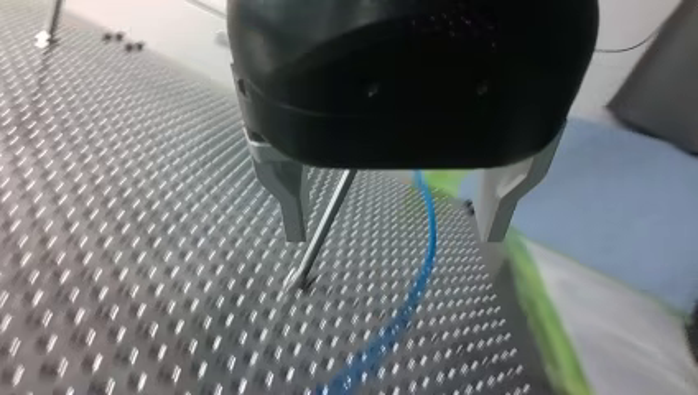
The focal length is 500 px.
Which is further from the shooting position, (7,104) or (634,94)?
(634,94)

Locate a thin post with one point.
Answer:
(323, 224)

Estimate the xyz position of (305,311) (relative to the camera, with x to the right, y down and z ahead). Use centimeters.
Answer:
(-3.0, 6.1, 30.9)

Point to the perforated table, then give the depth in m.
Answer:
(124, 204), 0.323 m

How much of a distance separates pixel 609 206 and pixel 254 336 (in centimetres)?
87.8

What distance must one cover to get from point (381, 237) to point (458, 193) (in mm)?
311

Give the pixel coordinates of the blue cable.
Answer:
[428,262]

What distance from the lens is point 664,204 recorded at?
981mm

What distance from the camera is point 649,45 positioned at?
1207mm

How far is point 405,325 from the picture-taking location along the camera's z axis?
34.7 centimetres

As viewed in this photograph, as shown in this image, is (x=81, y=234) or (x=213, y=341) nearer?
(x=213, y=341)

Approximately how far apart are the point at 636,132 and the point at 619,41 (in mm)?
222

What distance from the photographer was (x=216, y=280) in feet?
0.969

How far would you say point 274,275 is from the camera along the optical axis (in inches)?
12.88

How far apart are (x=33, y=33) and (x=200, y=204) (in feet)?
1.110

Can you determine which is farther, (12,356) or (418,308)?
(418,308)

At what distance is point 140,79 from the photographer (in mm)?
557

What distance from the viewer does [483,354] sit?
35.9cm

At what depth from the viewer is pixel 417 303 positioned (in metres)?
0.381

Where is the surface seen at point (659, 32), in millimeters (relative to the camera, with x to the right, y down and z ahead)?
(723, -429, 1188)
